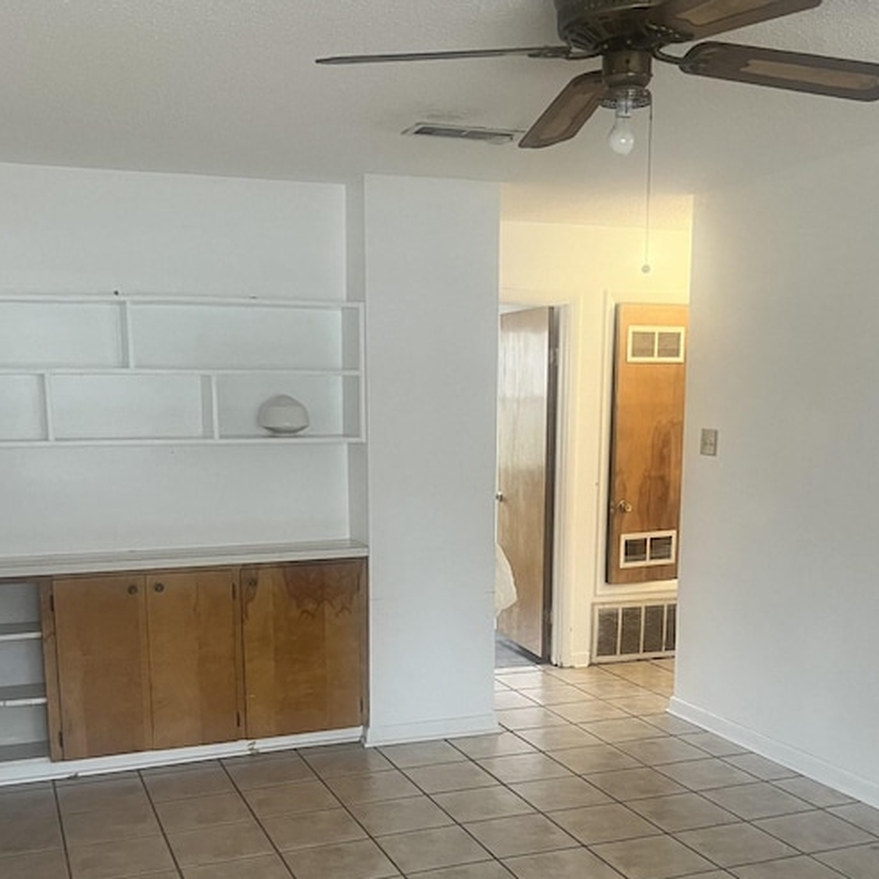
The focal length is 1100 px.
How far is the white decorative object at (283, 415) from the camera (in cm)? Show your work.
Endpoints: (256, 416), (309, 416)
Physical size ≈ 22.5 cm
Size in the image = 309 − 256 = 53 px
Distance = focal length × physical size / size in the image = 1100 × 22.5 / 53 = 467.0 cm
